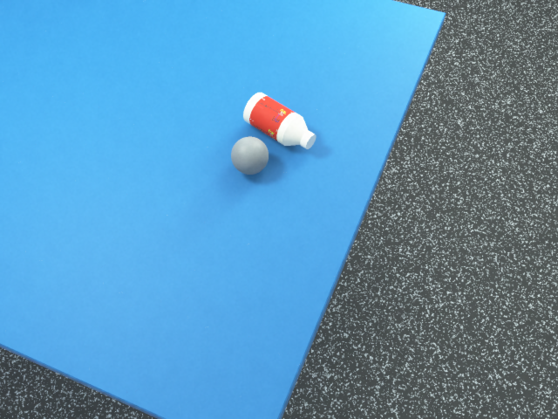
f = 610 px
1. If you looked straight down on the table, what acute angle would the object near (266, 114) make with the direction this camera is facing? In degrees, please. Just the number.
46
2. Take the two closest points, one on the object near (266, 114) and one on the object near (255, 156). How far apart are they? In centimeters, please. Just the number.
2.7
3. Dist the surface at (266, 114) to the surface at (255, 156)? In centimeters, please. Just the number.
9.4
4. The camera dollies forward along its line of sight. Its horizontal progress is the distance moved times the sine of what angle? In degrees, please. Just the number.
31
